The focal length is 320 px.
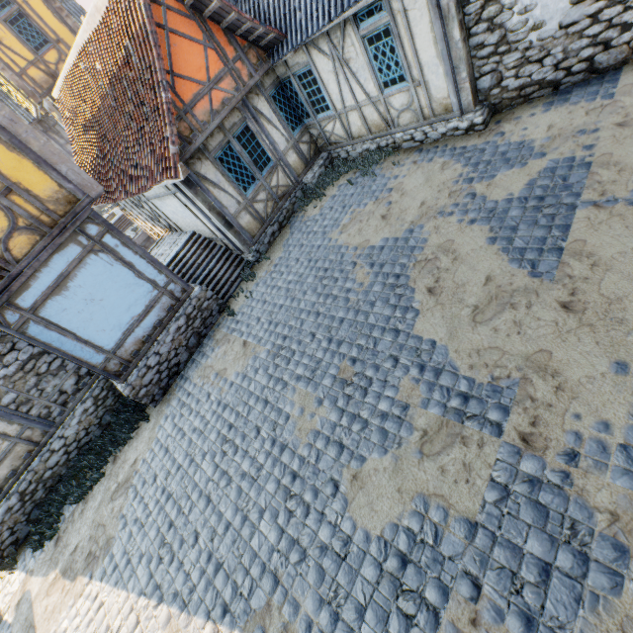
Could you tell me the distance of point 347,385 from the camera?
222 inches

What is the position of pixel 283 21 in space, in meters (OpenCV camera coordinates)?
(-0.83, -7.39, 7.93)

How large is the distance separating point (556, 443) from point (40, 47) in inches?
895

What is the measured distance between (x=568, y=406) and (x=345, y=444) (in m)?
3.01

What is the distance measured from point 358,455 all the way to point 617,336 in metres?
3.75

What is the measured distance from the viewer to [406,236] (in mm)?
6980

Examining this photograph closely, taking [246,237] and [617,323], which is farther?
[246,237]

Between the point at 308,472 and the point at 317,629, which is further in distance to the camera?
the point at 308,472

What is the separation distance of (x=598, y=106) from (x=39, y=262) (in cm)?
1155

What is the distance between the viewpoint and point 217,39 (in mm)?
7465

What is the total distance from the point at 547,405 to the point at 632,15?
7.54 meters

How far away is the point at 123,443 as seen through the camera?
26.6ft

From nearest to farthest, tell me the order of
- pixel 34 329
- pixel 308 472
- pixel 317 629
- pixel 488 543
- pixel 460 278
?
pixel 488 543
pixel 317 629
pixel 308 472
pixel 460 278
pixel 34 329

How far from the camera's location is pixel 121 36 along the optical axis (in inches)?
268

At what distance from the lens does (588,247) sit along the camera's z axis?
4758 millimetres

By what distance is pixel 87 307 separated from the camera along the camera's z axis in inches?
283

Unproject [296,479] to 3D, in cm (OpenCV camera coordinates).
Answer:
(-33, 265, 516)

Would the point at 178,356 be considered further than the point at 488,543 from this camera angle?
Yes

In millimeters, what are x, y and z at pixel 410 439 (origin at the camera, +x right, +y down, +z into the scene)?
(1363, 1777, 4566)

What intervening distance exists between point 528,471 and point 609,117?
666 centimetres

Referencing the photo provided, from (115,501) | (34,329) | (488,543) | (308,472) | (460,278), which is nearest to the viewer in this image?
(488,543)

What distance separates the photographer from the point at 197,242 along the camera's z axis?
1020 centimetres

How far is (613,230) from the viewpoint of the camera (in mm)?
4707
